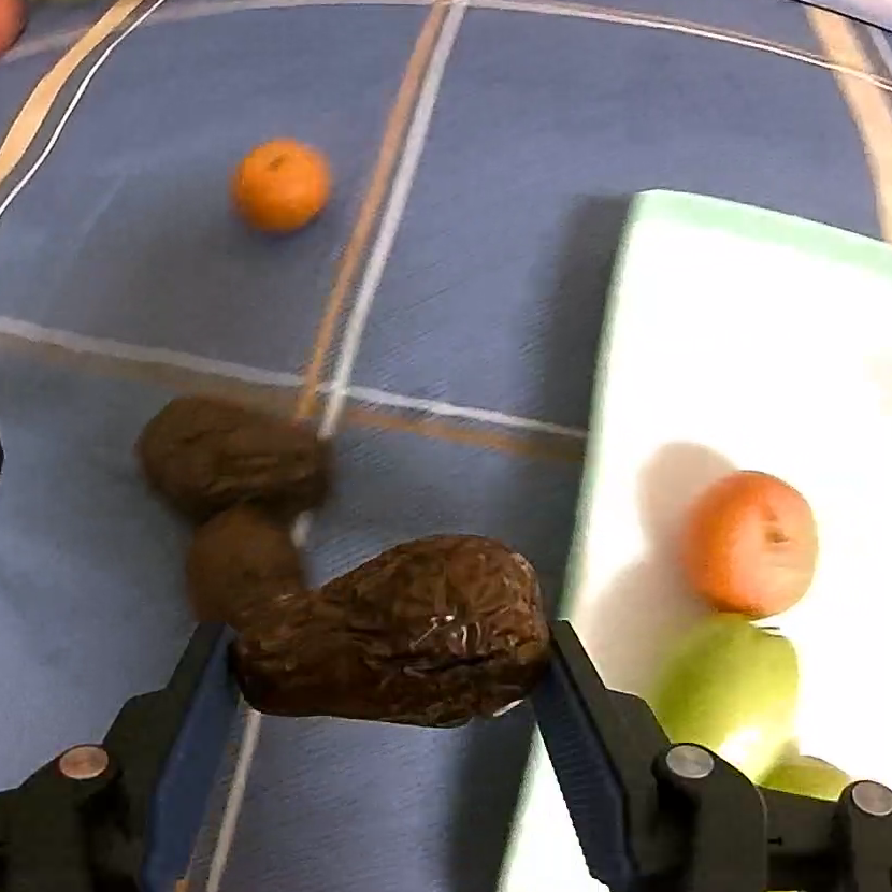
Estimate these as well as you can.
Query: If the robot picked up the orange at [283, 182] and carried it over to the wrinkled brown fruit at [211, 452], would it move up or down in the image?
Result: Down.
Query: What should the robot do to move the wrinkled brown avocado at [432, 632] to where the orange at [283, 182] is? Give the distances along the camera's left/right, up/down and forward/back. (in meters) Roughly is fine.
Result: Left by 0.04 m / up by 0.12 m / forward by 0.12 m.
Query: Going by the photo, to move the wrinkled brown avocado to where the wrinkled brown fruit at [211, 452] is, would you go right or left?
Result: Left.
Query: To be at the wrinkled brown fruit at [211, 452], must the wrinkled brown avocado go farther from the camera or closer to it?
Result: Farther.
Query: if the fingers only open to 0.05 m, is the wrinkled brown fruit at [211, 452] too wide for them? (yes/no)
Result: No.
Query: Based on the image, is the wrinkled brown avocado less than 0.01 m across? (yes/no)
Result: No.
